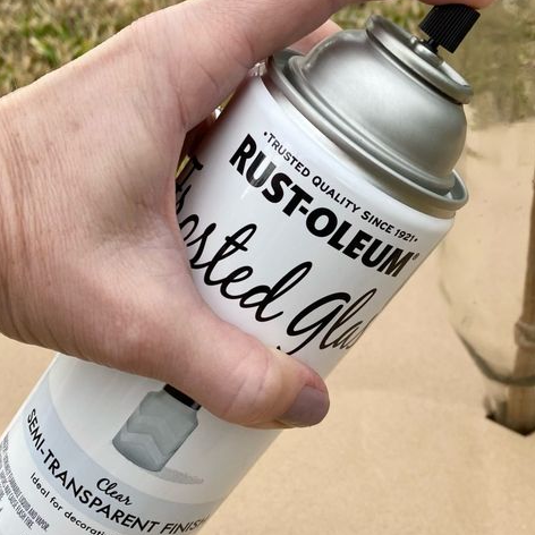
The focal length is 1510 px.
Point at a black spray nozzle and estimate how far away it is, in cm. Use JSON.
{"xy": [448, 25], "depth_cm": 42.8}
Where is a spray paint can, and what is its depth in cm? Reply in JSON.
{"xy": [266, 272], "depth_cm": 41.5}
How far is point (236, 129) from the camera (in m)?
0.420
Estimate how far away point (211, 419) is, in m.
0.430
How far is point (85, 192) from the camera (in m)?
0.418
